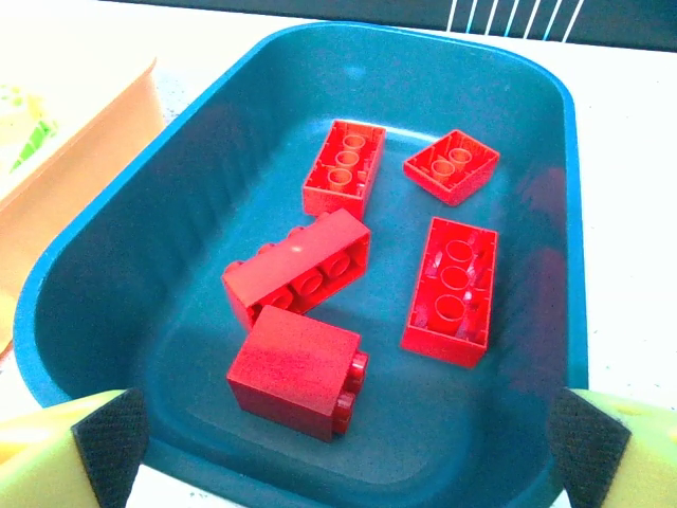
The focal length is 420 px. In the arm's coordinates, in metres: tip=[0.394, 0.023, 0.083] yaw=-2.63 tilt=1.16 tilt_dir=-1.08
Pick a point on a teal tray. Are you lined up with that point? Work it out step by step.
Teal tray: pixel (128, 243)
Going straight down, the gripper lands at: (335, 484)
Gap right in the picture ≈ -0.080 m
Gap up in the picture ≈ 0.070 m
Picture right, in the arm's axes = (cos(yaw), sin(yaw)) = (cos(-2.63), sin(-2.63)) = (-0.872, -0.490)
Picture up, in the arm's axes = (-sin(yaw), cos(yaw)) = (0.490, -0.872)
Move = gap right × picture right + gap up × picture up = -0.080 × (-0.872, -0.490) + 0.070 × (0.490, -0.872) = (0.104, -0.022) m
Target = tip + move = (0.394, 0.023) + (0.104, -0.022) = (0.498, 0.001) m
Length of the move = √(0.104² + (-0.022)²) = 0.106 m
Lined up (within 0.02 m)? 0.106 ≥ 0.02, so no
